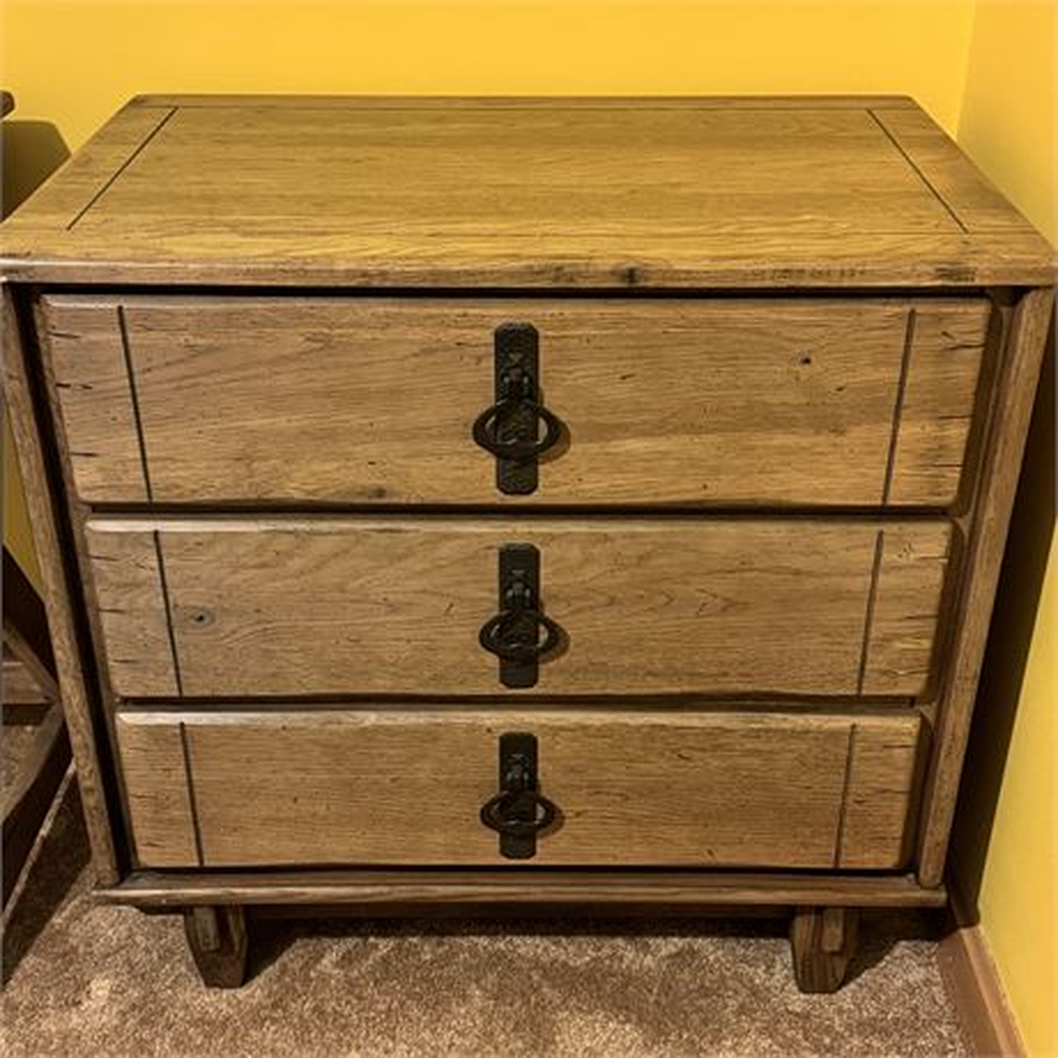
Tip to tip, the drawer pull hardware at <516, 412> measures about 0.14 m.
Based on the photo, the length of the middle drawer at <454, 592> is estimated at 0.73 m.
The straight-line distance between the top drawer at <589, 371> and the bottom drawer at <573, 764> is 0.40 m.
